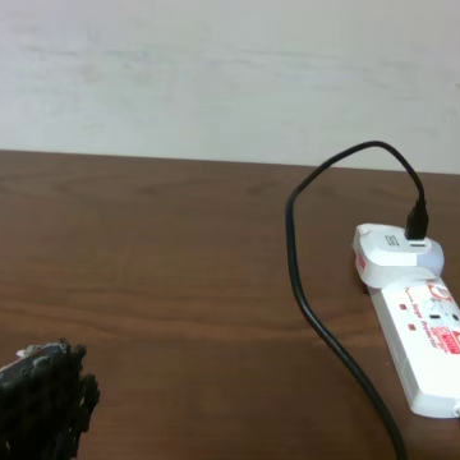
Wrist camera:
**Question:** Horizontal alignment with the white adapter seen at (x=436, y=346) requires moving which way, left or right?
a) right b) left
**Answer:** a

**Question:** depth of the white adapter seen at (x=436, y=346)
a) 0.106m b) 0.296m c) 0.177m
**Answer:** b

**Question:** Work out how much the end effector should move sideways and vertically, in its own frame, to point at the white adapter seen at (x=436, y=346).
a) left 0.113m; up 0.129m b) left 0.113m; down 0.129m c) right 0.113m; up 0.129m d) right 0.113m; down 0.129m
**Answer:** d

